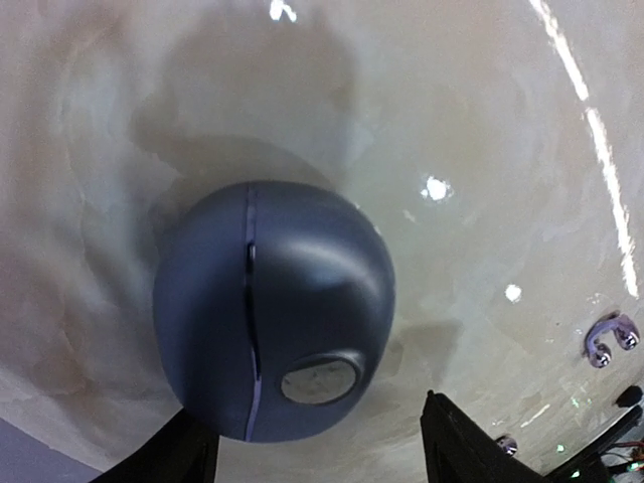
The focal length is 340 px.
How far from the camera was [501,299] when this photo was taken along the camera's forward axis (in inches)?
3.80

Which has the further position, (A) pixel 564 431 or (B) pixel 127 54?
(A) pixel 564 431

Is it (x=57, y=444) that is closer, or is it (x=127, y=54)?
(x=127, y=54)

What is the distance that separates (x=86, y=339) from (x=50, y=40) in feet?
0.262

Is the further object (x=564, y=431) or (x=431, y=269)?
(x=564, y=431)

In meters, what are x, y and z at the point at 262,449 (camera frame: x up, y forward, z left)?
(-0.086, 0.119, 0.023)

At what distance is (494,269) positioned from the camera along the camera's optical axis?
0.090 metres

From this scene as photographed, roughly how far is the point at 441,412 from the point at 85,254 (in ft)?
0.327

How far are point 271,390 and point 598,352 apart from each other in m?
0.158

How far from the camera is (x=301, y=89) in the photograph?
0.062 meters

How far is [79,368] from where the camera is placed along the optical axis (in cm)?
8.8

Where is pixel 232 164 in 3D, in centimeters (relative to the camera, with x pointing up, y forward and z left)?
(1.5, 6.7, 1.7)

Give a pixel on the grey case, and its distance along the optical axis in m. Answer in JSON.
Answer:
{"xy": [272, 312], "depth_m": 0.052}

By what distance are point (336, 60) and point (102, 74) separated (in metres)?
0.047

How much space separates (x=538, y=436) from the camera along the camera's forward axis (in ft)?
0.565

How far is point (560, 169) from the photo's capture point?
3.06 inches

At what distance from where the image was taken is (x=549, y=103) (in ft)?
0.224

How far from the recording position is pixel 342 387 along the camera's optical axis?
0.204 ft
